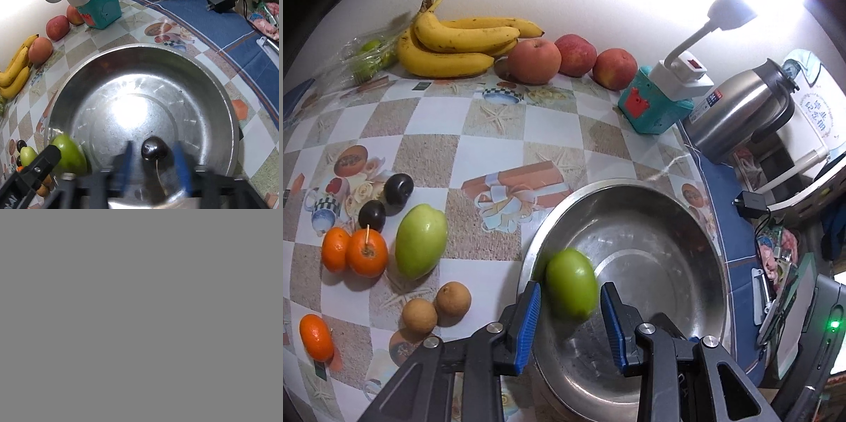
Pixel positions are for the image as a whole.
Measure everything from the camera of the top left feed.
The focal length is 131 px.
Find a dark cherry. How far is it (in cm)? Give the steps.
Pixel: (154, 148)
Edges: (141, 153), (166, 144)
Apparent size = √((166 − 141)² + (153 − 144)²) = 27 px
Actual size ≈ 2.6 cm
Depth = focal length × actual size ÷ apparent size = 131 × 2.6 ÷ 27 = 12.6 cm
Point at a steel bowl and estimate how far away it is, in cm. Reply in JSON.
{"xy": [226, 98], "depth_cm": 12.0}
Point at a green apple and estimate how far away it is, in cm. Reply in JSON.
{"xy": [68, 156], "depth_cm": 11.4}
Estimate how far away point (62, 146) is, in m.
0.114
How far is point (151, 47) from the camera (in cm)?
15.1
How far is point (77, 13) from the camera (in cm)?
21.9
